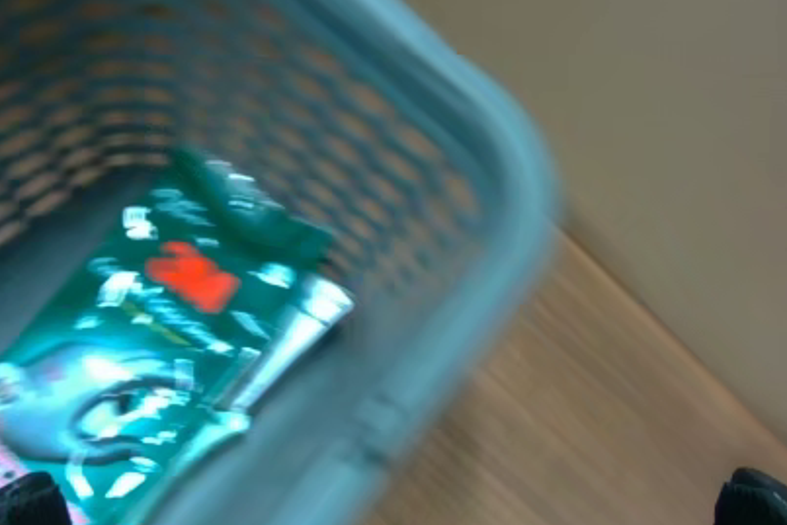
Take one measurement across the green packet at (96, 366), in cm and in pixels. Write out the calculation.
Real size ≈ 13.8 cm
Edge pixels: (40, 310), (193, 463)
Size in the image = √((193 − 40)² + (463 − 310)²) = 216 px
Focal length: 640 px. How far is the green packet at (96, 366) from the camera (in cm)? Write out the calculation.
Depth = focal length × real size / size in the image = 640 × 13.8 / 216 = 40.9 cm
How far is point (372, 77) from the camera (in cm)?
31.7
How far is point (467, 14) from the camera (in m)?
0.567
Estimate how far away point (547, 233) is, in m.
0.283
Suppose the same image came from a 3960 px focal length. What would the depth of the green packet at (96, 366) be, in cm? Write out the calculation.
Depth = focal length × real size / size in the image = 3960 × 13.8 / 216 = 253.0 cm
